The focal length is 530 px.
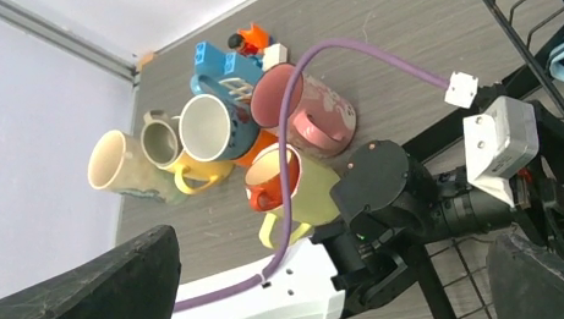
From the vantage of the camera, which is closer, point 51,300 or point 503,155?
point 51,300

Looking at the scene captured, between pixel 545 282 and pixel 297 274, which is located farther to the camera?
pixel 297 274

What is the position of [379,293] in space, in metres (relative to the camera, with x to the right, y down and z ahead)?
(0.082, 0.112, 0.430)

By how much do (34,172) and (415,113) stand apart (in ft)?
2.313

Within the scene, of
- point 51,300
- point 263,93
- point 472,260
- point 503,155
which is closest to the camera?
point 51,300

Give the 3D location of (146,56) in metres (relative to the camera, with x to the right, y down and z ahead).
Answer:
(-0.276, -0.212, 1.143)

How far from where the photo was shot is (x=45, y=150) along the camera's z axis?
102.4 centimetres

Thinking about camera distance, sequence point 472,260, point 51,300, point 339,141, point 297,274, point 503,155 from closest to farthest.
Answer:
point 51,300
point 503,155
point 297,274
point 472,260
point 339,141

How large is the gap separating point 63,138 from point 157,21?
28.6cm

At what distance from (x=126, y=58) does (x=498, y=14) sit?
0.964 metres

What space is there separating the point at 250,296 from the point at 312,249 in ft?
0.210

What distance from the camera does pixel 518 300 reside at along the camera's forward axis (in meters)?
0.117

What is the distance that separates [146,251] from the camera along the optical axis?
129 mm

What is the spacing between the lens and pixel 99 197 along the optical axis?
1080 mm

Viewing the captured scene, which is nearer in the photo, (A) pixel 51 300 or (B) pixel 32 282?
(A) pixel 51 300

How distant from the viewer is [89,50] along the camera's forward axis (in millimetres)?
1121

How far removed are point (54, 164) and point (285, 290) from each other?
29.44 inches

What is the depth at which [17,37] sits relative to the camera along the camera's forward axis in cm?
103.9

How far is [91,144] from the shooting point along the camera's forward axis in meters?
1.096

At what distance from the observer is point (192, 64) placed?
101.6 cm

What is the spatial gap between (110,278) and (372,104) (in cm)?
61.0

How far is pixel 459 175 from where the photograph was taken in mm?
404

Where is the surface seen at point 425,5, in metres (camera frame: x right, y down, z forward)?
(0.189, -0.202, 0.685)
